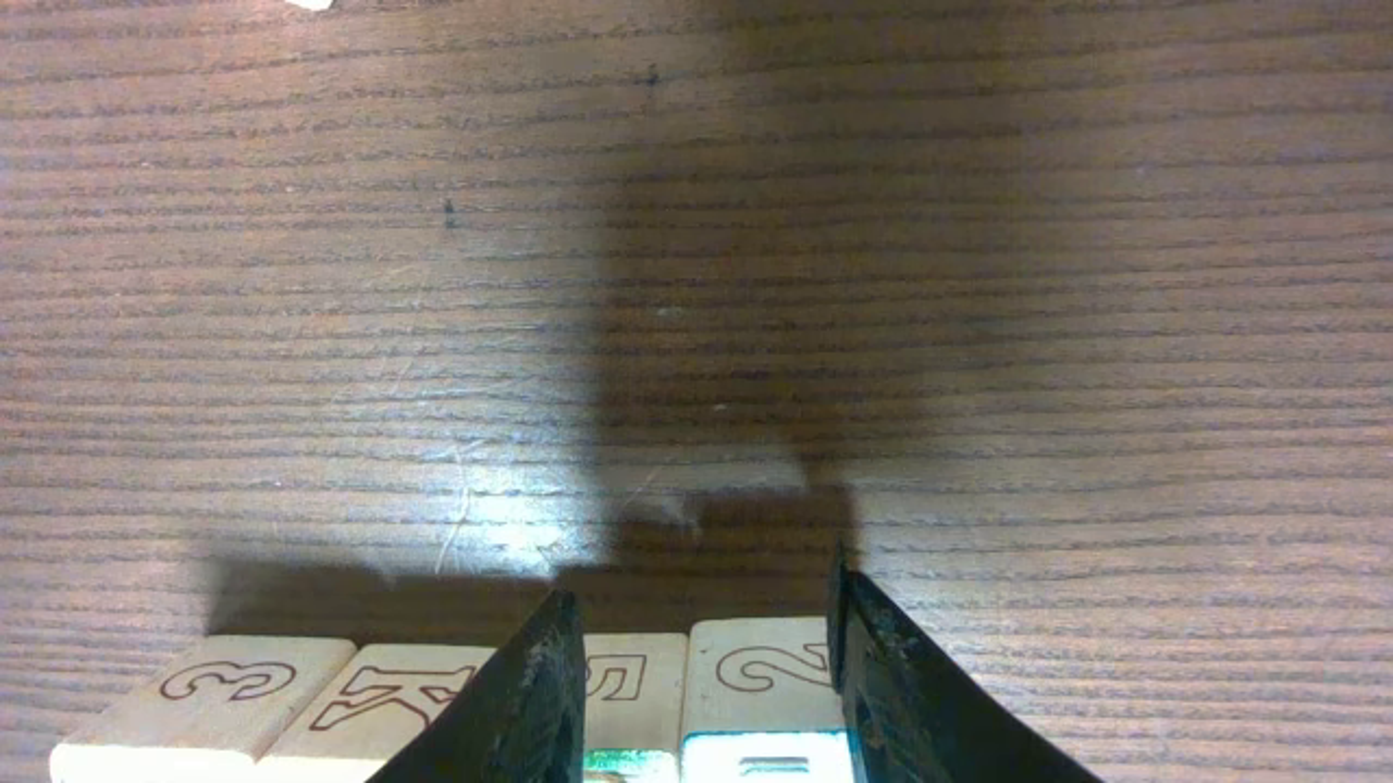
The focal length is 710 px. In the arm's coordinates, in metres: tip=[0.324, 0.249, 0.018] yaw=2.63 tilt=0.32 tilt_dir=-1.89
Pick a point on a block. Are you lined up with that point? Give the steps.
Block: at (196, 725)
Going straight down, the gripper lands at: (699, 572)
Gap right in the image ≈ -0.075 m
Gap up in the image ≈ -0.018 m
Image right, in the arm's axes = (cos(yaw), sin(yaw)) = (cos(2.63), sin(2.63)) = (-0.872, 0.490)
Image up, in the arm's axes = (-sin(yaw), cos(yaw)) = (-0.490, -0.872)
Move = gap right × image right + gap up × image up = -0.075 × (-0.872, 0.490) + (-0.018) × (-0.490, -0.872) = (0.074, -0.021) m
New position = tip + move = (0.324, 0.249) + (0.074, -0.021) = (0.398, 0.228) m
Length of the move = √(0.074² + (-0.021)²) = 0.077 m
Lined up (within 0.02 m)? 0.077 ≥ 0.02, so no
